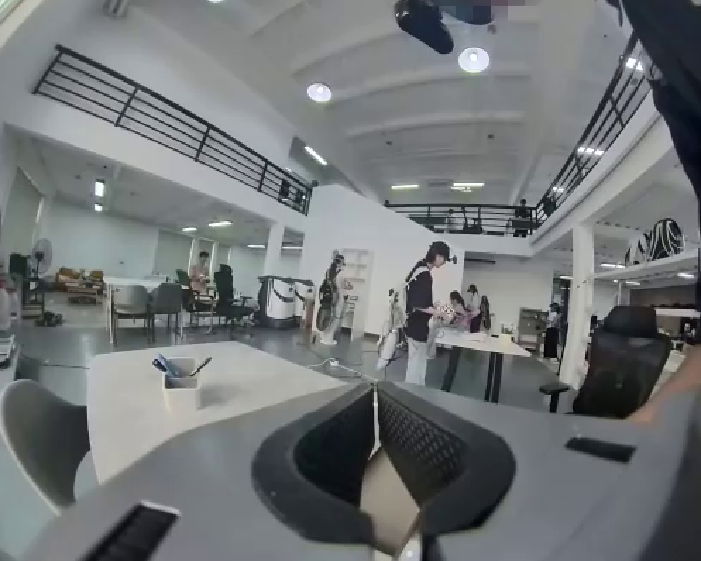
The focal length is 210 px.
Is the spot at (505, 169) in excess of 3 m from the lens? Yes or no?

Yes.

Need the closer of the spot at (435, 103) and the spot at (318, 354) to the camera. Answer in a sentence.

That's the spot at (318, 354).

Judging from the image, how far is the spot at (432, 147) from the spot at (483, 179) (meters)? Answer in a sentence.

The distance is about 2.40 m.

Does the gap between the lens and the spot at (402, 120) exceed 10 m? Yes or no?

No.

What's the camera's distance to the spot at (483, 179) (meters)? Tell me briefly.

About 6.29 m from the camera.

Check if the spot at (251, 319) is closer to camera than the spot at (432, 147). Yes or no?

Yes.

